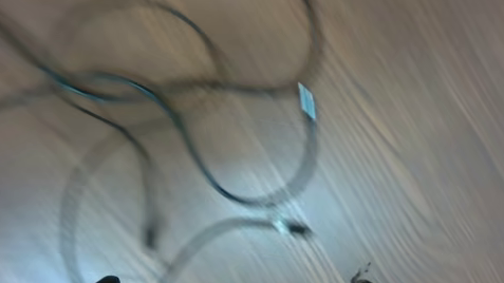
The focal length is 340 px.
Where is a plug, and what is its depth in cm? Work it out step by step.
Location: (296, 228)
Endpoints: (271, 222), (311, 233)
Size in pixels = √((311 − 271)² + (233 − 222)²) = 41 px
Real size ≈ 4.5 cm
Distance = focal length × real size / size in pixels = 340 × 4.5 / 41 = 37.3 cm
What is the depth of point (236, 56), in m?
0.35
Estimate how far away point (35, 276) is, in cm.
35.1
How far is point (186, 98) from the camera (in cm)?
34.6
